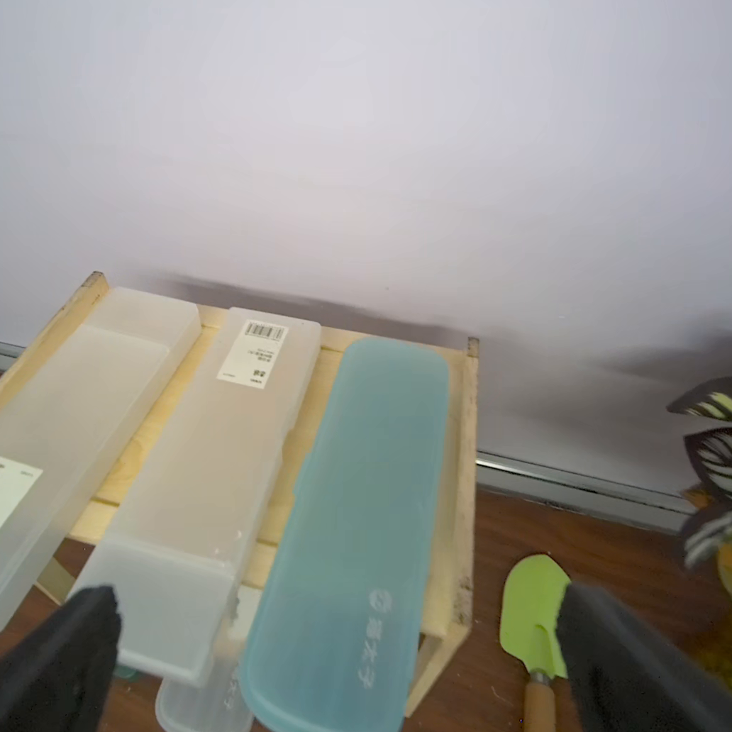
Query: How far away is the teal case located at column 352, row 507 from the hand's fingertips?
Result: 7.2 in
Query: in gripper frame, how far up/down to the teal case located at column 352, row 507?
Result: down by 4.4 in
